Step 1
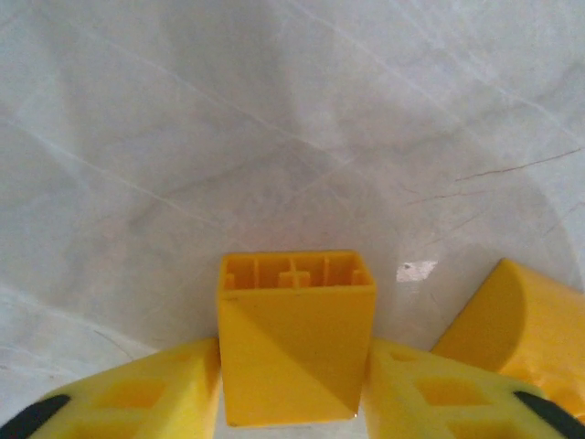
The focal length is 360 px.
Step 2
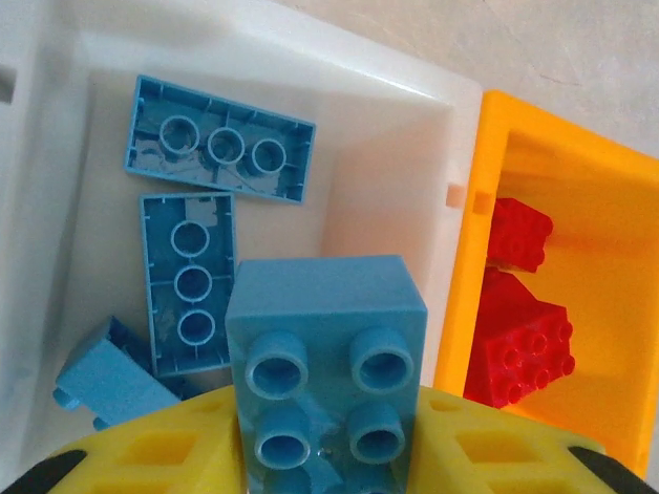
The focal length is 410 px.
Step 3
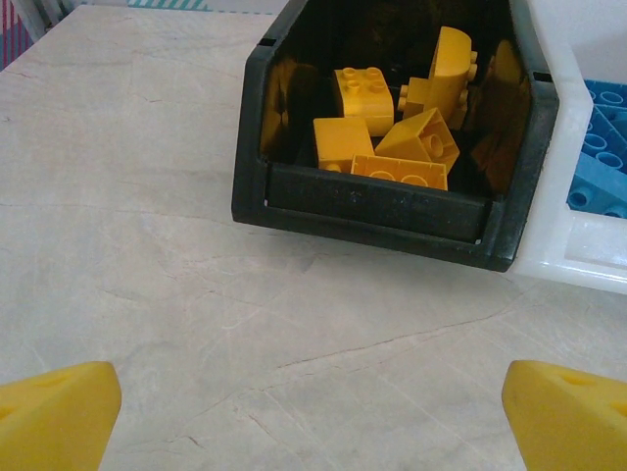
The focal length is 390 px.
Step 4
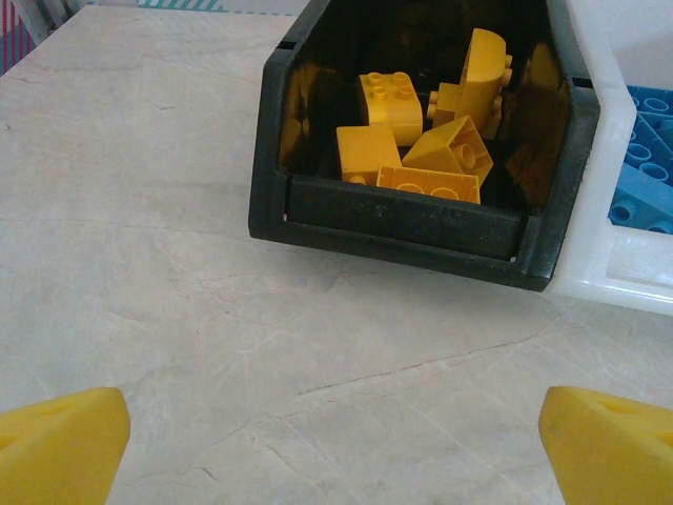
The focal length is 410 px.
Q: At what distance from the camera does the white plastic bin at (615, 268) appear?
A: About 14.8 cm
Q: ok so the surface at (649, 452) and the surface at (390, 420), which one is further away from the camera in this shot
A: The surface at (390, 420)
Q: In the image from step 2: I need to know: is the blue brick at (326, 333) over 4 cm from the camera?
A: Yep
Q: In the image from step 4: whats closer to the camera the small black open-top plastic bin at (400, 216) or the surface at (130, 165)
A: The small black open-top plastic bin at (400, 216)
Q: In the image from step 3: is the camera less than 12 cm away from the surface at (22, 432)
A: Yep
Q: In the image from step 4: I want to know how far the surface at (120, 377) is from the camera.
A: About 15.8 cm
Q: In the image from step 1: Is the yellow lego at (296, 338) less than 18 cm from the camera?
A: Yep
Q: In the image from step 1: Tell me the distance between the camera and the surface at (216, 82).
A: About 6.7 cm
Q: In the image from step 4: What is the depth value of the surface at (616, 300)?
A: About 15.3 cm
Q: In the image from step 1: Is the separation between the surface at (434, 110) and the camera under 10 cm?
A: Yep
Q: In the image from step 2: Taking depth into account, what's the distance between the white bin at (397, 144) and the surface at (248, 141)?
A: About 5.5 cm
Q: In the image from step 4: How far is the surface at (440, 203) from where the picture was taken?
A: About 15.8 cm
